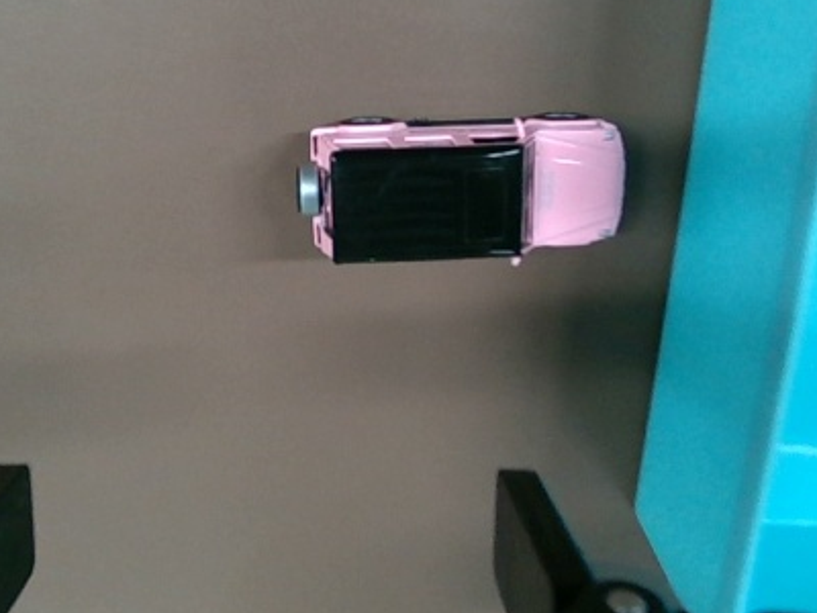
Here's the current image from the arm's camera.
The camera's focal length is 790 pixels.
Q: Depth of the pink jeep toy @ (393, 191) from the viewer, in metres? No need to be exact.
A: Roughly 0.29 m.
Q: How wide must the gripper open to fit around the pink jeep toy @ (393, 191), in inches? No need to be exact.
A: Roughly 2 in.
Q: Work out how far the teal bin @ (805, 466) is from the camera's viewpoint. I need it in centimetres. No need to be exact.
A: Roughly 37 cm.
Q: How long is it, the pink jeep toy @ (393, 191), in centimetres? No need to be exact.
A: Roughly 13 cm.
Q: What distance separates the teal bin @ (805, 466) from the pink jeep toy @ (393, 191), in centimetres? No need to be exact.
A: Roughly 25 cm.
